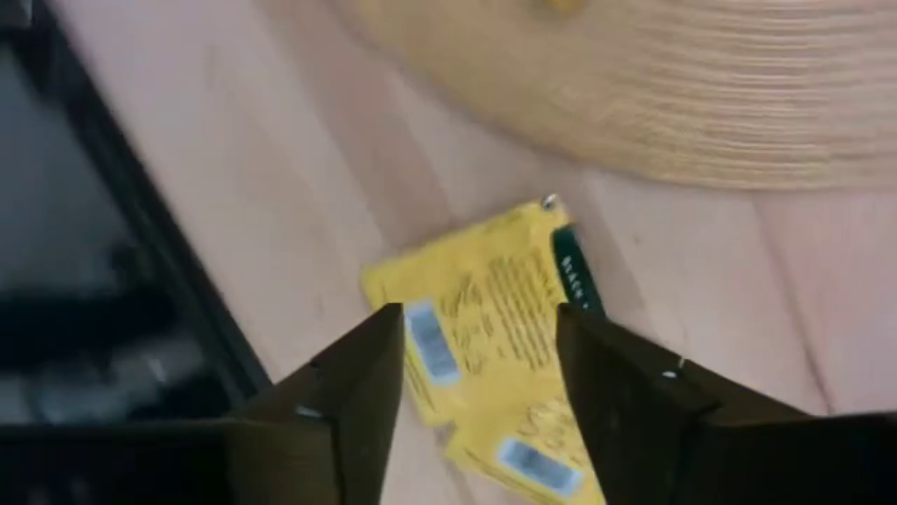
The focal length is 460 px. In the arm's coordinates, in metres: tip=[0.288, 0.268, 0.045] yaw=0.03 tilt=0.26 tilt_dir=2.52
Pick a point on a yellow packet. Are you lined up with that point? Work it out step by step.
Yellow packet: at (481, 285)
Where the gripper would land: (502, 284)
Error right in the picture ≈ -0.007 m
Error up in the picture ≈ -0.001 m
Picture right, in the arm's axes = (cos(yaw), sin(yaw)) = (cos(0.03), sin(0.03)) = (1.000, 0.030)
Picture up, in the arm's axes = (-sin(yaw), cos(yaw)) = (-0.030, 1.000)
Move = error right × picture right + error up × picture up = -0.007 × (1.000, 0.030) + (-0.001) × (-0.030, 1.000) = (-0.007, -0.001) m
New position = tip + move = (0.288, 0.268) + (-0.007, -0.001) = (0.281, 0.267) m
Distance to move = √((-0.007)² + (-0.001)²) = 0.007 m
Lined up (within 0.02 m)? 0.007 < 0.02, so yes
